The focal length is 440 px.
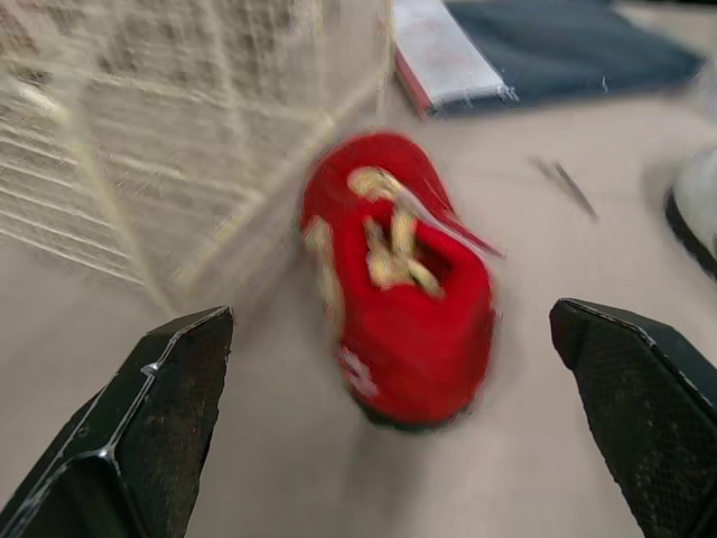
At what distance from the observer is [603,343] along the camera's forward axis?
3.23 inches

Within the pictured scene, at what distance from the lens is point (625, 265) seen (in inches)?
8.10

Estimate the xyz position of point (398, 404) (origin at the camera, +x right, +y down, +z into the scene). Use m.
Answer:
(0.013, 0.042, 0.139)

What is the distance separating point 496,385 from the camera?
0.16 meters

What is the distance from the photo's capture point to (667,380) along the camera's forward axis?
0.07 metres

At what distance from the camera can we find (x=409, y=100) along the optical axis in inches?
12.42

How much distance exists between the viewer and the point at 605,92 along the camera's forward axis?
31.3 cm

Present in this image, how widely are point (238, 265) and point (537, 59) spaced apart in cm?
27.1

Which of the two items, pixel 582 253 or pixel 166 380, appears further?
pixel 582 253

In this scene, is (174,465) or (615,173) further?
(615,173)

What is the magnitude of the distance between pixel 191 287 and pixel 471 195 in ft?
0.50

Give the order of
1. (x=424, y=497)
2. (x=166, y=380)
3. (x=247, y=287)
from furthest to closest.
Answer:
(x=247, y=287)
(x=424, y=497)
(x=166, y=380)

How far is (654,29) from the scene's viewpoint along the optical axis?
0.40m

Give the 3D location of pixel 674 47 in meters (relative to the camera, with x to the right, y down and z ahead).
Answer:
(0.240, -0.170, 0.325)

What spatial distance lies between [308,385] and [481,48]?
29.4 centimetres

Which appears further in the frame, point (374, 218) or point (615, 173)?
point (615, 173)

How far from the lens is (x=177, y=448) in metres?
0.07

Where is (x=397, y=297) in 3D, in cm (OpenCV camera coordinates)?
(1.2, 0.8, 13.5)

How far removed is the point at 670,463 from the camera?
0.07m

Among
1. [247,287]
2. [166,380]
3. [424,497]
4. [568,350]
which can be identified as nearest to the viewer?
[166,380]

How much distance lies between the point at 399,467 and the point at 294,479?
0.04m

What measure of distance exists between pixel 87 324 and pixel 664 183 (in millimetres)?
306
